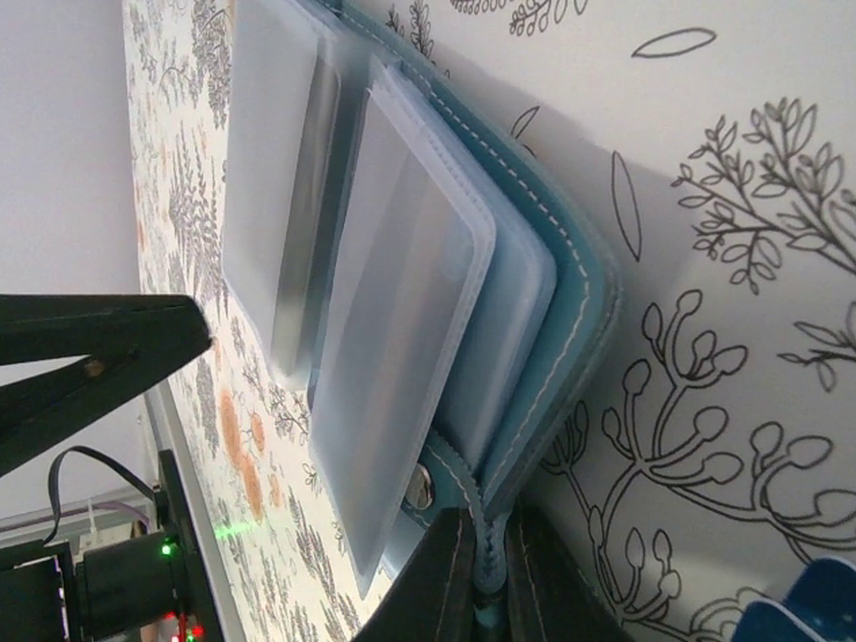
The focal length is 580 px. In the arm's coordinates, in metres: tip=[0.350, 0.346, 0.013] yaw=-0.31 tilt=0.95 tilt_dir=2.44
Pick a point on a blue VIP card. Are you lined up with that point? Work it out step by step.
Blue VIP card: at (841, 603)
Going straight down, the gripper lands at: (525, 527)
Gap right in the image ≈ 0.050 m
Gap up in the image ≈ 0.012 m (measured parallel to the ground, though from here the point appears below the landing spot)
Image right, in the arm's axes = (cos(yaw), sin(yaw)) = (cos(-0.31), sin(-0.31)) = (0.952, -0.305)
Image up, in the arm's axes = (-sin(yaw), cos(yaw)) = (0.305, 0.952)
Move = gap right × image right + gap up × image up = 0.050 × (0.952, -0.305) + 0.012 × (0.305, 0.952) = (0.051, -0.004) m
Target = tip + move = (0.350, 0.346) + (0.051, -0.004) = (0.401, 0.342) m
Length of the move = √(0.051² + (-0.004)²) = 0.051 m
Lined up (within 0.02 m)? 0.051 ≥ 0.02, so no
